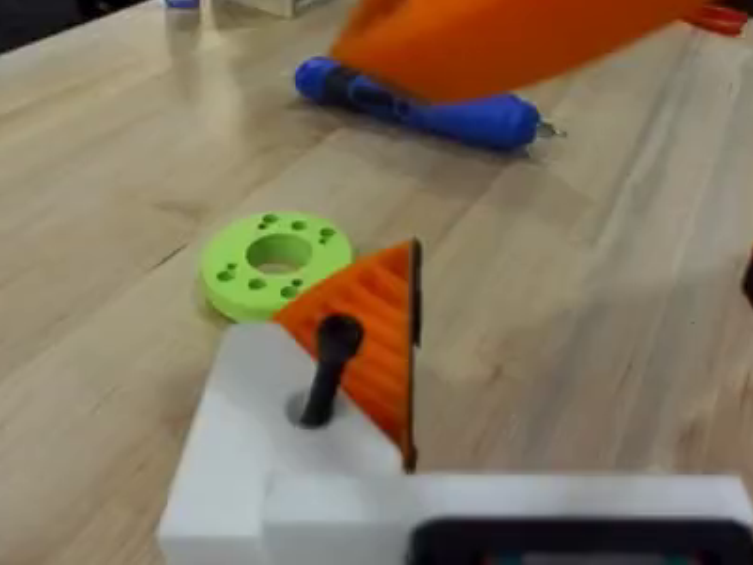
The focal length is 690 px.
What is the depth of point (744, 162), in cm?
58.4
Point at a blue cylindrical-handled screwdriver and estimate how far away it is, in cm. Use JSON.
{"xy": [496, 123], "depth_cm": 53.4}
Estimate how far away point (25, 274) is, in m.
0.404
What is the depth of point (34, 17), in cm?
238.6
